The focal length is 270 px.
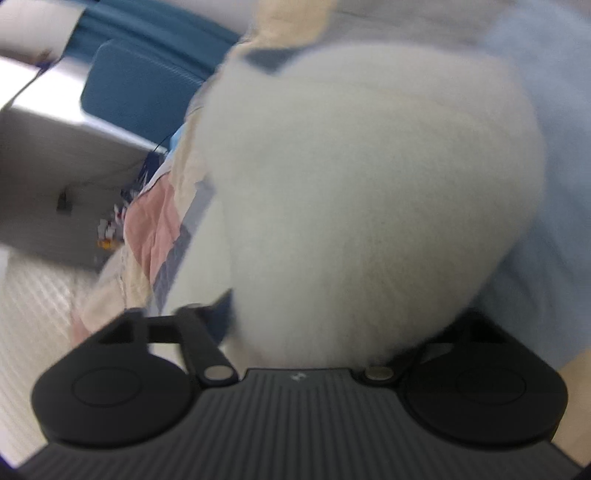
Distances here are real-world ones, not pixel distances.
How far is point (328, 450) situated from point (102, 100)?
1318mm

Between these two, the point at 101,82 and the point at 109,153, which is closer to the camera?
the point at 101,82

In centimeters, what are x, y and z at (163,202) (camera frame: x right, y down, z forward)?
(-22.5, -4.7, 42.1)

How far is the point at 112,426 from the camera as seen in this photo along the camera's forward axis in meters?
0.033

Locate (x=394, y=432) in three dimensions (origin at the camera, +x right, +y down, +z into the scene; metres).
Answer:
(0.018, 0.037, 0.038)

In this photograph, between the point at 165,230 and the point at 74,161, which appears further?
the point at 74,161

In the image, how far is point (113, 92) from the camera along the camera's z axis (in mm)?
856

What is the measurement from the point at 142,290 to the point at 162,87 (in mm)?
903

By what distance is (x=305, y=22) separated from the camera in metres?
0.241

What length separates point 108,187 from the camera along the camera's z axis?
1.111 metres

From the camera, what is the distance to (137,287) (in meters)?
0.449

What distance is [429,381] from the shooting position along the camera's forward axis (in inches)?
1.99

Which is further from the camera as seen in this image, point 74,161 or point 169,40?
point 169,40

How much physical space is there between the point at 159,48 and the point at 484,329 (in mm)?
1989

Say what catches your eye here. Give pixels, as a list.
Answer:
- cream fleece (369, 192)
- pale ribbed floor (37, 302)

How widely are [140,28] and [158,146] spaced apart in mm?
974

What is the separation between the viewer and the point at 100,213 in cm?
116.8

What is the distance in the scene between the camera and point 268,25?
0.302 meters
